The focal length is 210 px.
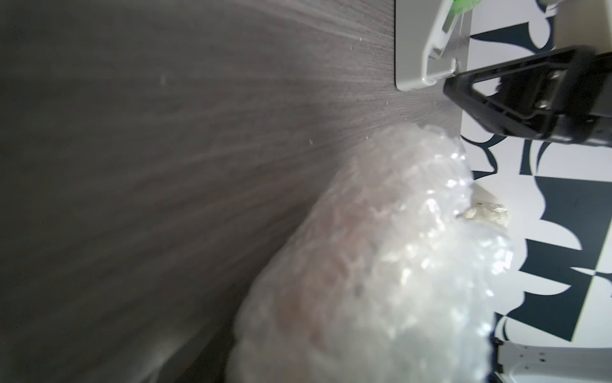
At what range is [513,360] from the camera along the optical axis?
0.368m

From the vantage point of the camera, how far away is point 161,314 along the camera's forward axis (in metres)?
0.068

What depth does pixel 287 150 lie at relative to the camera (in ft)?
0.324

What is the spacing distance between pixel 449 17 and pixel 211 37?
0.198m

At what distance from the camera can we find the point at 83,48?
0.048m

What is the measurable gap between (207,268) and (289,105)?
0.232ft

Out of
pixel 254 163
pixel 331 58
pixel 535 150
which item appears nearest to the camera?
pixel 254 163

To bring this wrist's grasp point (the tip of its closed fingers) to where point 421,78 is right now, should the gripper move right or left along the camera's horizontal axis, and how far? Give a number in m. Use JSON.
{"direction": "right", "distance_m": 0.093}

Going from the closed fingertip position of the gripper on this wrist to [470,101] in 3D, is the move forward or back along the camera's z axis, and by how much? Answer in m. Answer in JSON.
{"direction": "forward", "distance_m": 0.092}

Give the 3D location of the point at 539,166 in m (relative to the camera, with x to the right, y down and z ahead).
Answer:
(0.569, -0.044, 0.527)

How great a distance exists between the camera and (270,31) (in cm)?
8.4

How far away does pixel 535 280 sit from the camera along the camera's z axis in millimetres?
592

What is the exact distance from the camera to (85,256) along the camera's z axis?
53mm

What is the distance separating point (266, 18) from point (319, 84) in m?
0.037

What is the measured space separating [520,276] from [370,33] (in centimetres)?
80.6

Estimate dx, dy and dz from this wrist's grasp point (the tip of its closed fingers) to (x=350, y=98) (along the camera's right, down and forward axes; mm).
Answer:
(25, -102, 38)

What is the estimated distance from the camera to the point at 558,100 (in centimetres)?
15.8

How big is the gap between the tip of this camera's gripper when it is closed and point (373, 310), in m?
0.044

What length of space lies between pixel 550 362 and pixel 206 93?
573mm

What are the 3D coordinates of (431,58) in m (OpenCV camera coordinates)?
(0.101, -0.098, 0.177)

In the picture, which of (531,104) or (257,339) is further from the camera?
(531,104)

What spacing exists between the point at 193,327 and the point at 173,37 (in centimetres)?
8.9

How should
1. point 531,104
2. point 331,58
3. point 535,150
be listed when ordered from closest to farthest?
point 331,58 → point 531,104 → point 535,150

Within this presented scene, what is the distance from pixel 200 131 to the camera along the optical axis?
0.069 metres

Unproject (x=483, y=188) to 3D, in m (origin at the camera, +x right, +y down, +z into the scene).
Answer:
(0.493, 0.007, 0.606)

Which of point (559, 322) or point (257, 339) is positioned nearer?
point (257, 339)
